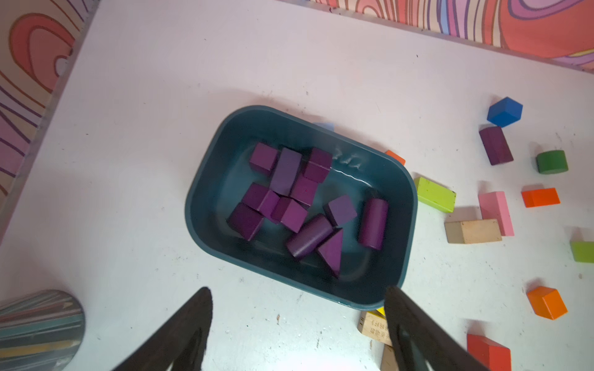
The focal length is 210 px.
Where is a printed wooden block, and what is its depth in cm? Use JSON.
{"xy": [434, 195], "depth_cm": 30.4}
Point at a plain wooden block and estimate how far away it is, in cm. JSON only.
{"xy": [473, 231], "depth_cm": 28.3}
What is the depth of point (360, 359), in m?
0.257
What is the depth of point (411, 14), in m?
0.405
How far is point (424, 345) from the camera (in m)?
0.067
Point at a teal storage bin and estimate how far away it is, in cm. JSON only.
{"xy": [366, 175], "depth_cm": 29.6}
